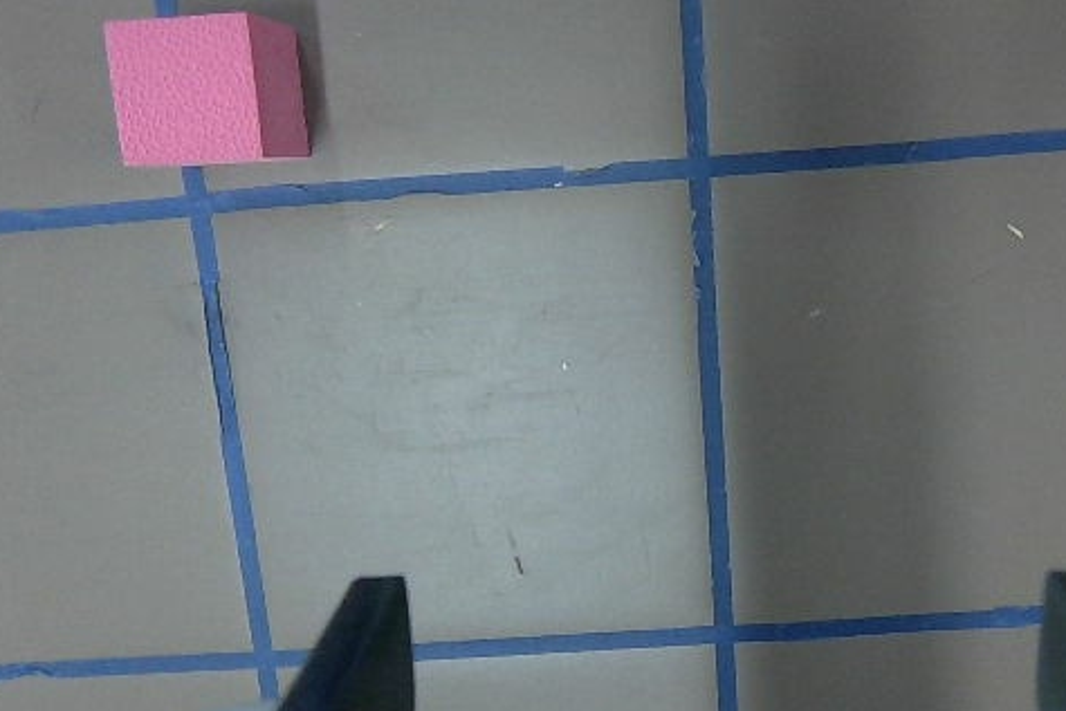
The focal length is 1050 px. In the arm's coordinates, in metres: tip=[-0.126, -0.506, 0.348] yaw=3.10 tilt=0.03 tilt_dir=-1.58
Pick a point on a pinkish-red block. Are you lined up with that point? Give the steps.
Pinkish-red block: pixel (205, 86)
Spot straight below the gripper: (690, 286)
Gap right in the picture: about -0.201 m
Gap up in the picture: about 0.094 m
Picture right, in the arm's axes = (cos(yaw), sin(yaw)) = (cos(3.10), sin(3.10)) = (-0.999, 0.042)
Picture up, in the arm's axes = (-sin(yaw), cos(yaw)) = (-0.042, -0.999)
Move = gap right * picture right + gap up * picture up = -0.201 * (-0.999, 0.042) + 0.094 * (-0.042, -0.999) = (0.197, -0.102) m
Goal = tip + move = (-0.126, -0.506) + (0.197, -0.102) = (0.071, -0.608) m
Distance to move = sqrt(0.197^2 + (-0.102)^2) = 0.222 m
Lined up (within 0.02 m)? 0.222 >= 0.02, so no
